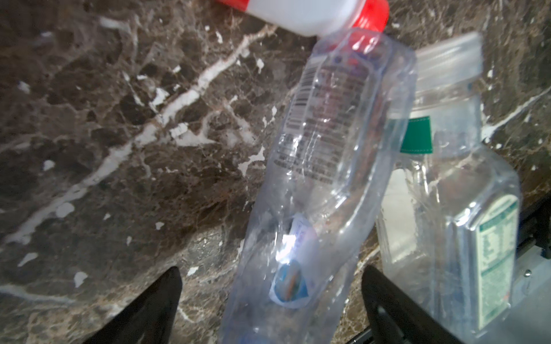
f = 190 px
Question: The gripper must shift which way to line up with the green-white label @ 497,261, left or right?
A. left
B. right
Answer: B

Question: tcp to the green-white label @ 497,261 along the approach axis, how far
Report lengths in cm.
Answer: 0.6 centimeters

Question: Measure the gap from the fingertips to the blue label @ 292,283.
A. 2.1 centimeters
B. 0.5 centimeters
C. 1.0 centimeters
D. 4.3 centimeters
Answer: A

